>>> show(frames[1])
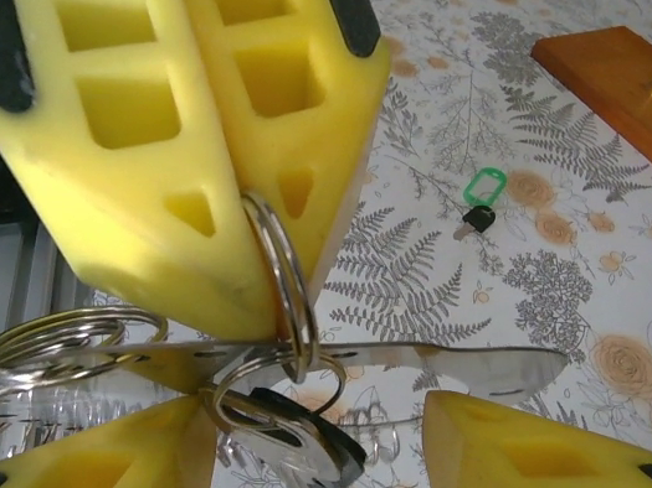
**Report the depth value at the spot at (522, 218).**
36.0 centimeters

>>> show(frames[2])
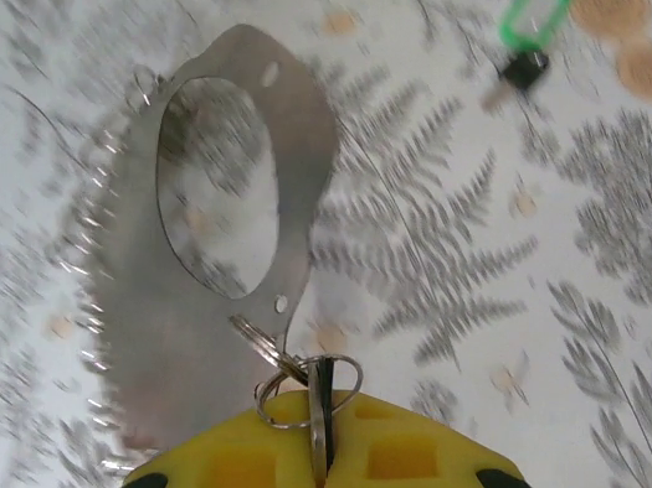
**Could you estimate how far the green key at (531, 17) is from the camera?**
23.4 centimeters

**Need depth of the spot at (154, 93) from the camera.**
23.4 centimeters

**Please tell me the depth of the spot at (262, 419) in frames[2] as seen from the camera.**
7.9 centimeters

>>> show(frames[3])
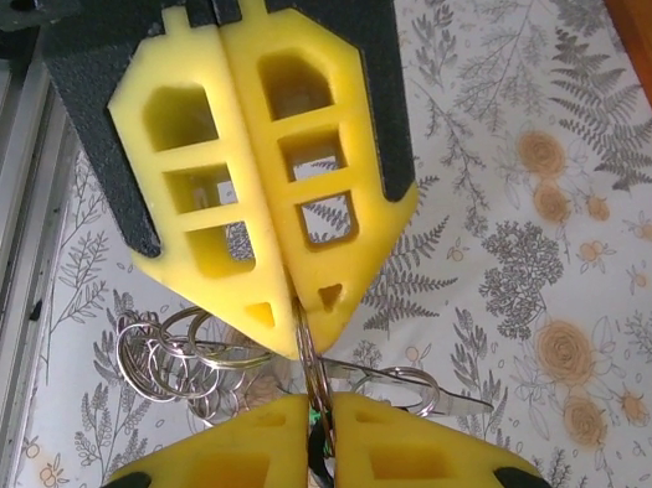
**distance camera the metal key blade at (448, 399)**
28.5 centimeters

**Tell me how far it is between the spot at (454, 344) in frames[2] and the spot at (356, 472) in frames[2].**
13.6 centimeters

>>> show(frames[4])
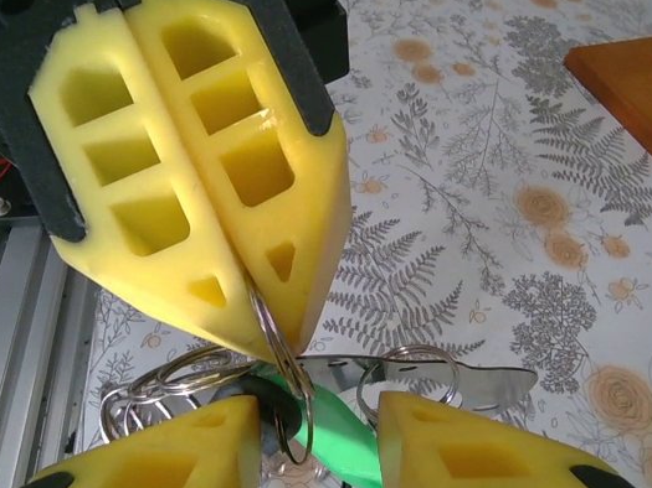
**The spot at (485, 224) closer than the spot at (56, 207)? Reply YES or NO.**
NO

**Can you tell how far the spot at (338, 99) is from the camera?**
43.2 centimeters

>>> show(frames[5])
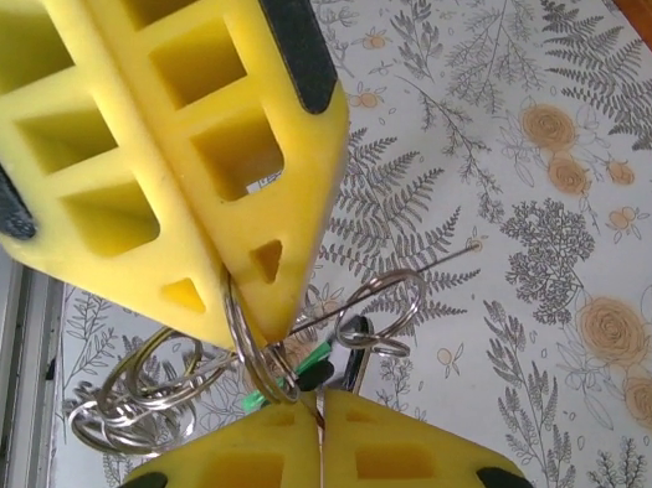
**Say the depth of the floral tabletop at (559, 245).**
30.6 centimeters

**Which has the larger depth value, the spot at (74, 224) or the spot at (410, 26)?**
The spot at (410, 26)

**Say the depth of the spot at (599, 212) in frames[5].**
32.0 centimeters

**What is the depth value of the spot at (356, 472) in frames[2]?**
6.4 centimeters

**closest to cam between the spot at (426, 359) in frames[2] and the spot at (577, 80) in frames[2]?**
The spot at (426, 359) in frames[2]

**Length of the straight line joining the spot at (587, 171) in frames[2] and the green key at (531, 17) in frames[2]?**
8.4 centimeters

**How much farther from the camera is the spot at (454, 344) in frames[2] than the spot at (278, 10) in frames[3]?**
12.1 centimeters

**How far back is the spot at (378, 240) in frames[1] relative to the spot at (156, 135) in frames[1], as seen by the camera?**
27.6 centimeters

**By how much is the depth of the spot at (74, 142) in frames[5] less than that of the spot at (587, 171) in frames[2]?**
14.2 centimeters

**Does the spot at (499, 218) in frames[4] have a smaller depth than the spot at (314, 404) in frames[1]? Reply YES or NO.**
NO

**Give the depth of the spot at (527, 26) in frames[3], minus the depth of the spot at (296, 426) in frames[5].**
33.4 centimeters

